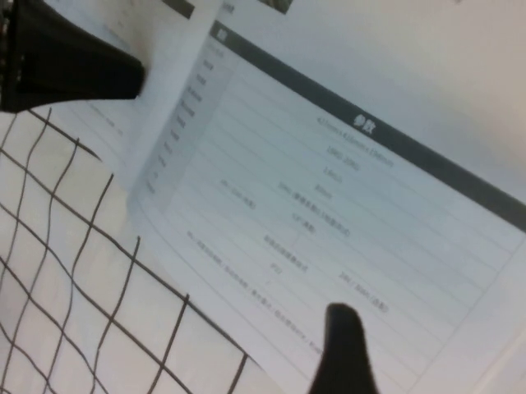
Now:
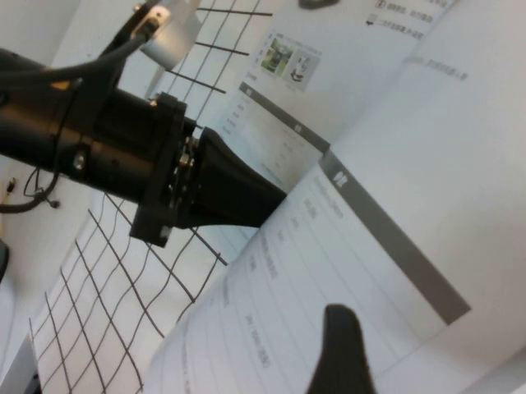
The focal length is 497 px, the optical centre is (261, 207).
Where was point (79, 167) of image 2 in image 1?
out of view
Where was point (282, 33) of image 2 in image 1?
out of view
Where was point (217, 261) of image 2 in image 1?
[77, 148]
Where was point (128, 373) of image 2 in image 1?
[13, 285]
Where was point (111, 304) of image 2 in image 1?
out of view
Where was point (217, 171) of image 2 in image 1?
[33, 32]
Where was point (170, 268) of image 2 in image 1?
[29, 167]
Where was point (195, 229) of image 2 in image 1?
[45, 118]
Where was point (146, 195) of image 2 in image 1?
out of view
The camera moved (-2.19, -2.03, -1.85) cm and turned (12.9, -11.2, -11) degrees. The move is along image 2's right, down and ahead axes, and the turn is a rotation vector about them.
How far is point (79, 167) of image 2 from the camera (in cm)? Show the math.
In image 1: out of view, so can't triangulate
Estimated depth ≈ 26.4 cm
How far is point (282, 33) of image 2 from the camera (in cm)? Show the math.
In image 1: out of view, so can't triangulate
Estimated depth ≈ 42.5 cm
